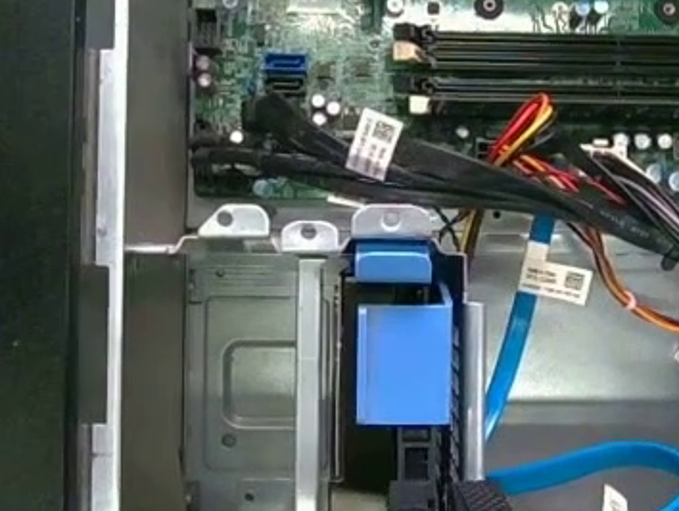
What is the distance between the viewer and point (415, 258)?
163mm

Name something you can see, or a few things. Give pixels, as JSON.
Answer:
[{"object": "blue disk wire", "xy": [612, 452]}]

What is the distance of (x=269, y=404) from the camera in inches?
12.76

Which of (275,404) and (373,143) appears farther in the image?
(275,404)

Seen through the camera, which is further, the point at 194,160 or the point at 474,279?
the point at 474,279

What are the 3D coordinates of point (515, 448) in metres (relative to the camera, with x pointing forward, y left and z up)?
(0.323, -0.075, -0.082)

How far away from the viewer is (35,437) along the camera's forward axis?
0.154 m

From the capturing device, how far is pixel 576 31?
0.305 m

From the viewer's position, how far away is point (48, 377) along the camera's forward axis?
15.4 centimetres

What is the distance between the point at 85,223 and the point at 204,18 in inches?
6.70

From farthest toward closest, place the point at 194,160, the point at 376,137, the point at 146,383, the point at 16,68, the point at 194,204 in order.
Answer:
the point at 194,204 > the point at 194,160 > the point at 146,383 > the point at 376,137 > the point at 16,68

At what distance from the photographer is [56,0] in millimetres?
153

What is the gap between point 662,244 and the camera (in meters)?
0.251

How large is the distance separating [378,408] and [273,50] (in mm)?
186

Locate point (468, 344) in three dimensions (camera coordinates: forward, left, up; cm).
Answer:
(17.7, -3.0, -2.1)

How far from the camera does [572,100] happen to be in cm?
27.5

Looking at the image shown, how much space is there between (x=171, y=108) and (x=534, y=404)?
0.624ft

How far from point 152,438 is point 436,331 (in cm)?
14.1
